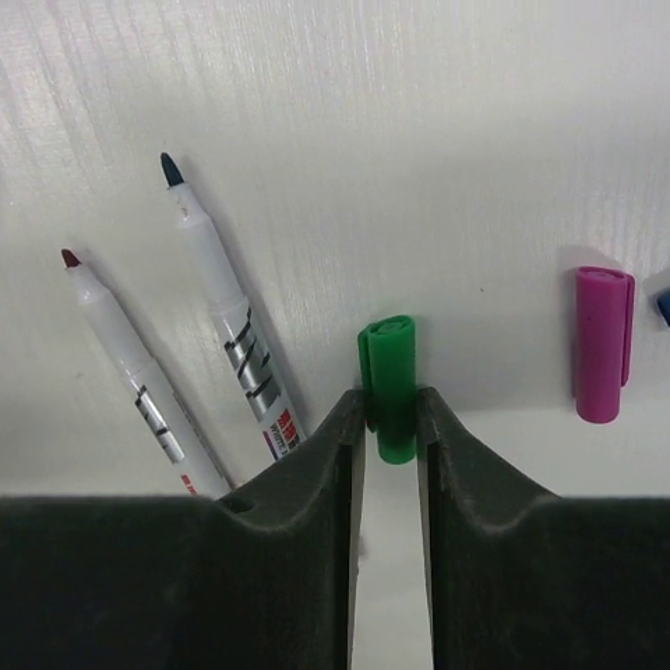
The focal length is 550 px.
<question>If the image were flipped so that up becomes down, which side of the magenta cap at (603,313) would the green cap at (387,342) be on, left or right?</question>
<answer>left</answer>
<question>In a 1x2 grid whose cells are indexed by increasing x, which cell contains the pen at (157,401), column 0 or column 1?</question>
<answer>column 0</answer>
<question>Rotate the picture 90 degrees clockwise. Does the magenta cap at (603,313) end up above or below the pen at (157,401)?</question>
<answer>below</answer>
